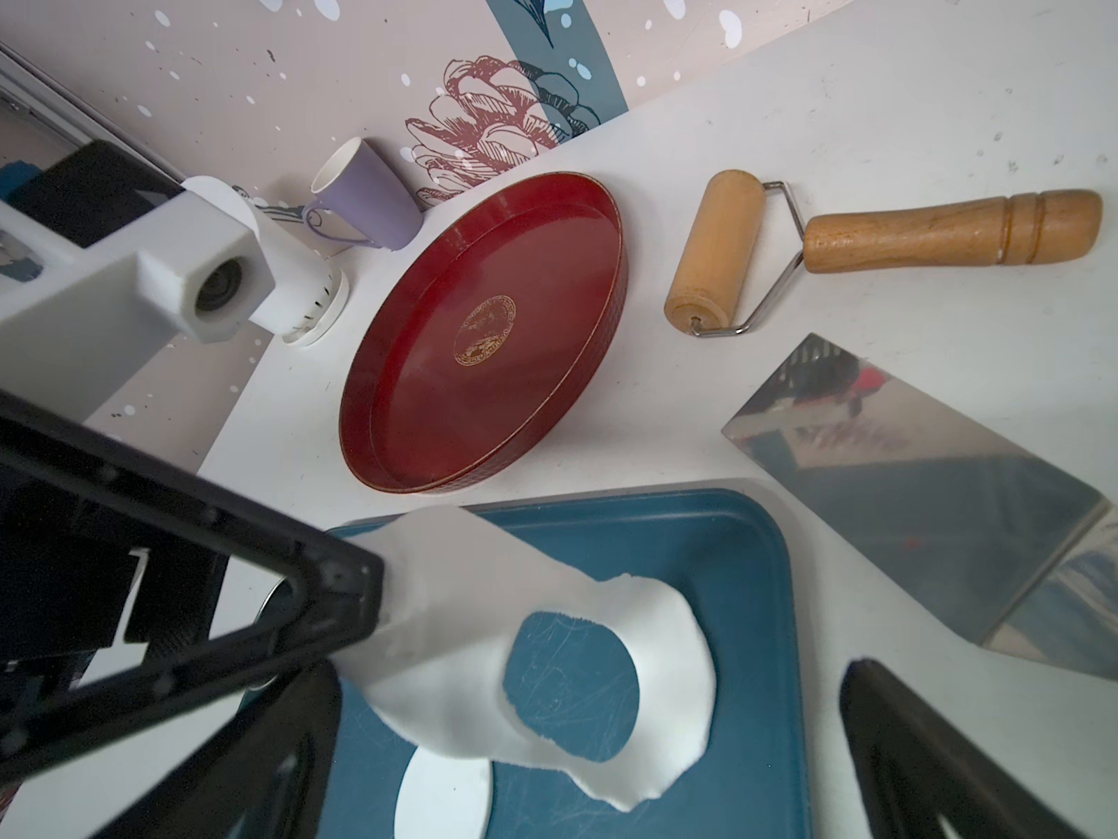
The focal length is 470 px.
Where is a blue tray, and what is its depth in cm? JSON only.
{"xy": [703, 540], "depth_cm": 23.3}
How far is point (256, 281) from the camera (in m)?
0.158
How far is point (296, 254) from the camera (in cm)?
57.0
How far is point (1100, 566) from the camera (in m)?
0.163
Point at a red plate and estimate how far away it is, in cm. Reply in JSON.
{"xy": [489, 336], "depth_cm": 41.1}
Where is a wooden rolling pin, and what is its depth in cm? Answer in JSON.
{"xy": [1034, 228], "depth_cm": 20.2}
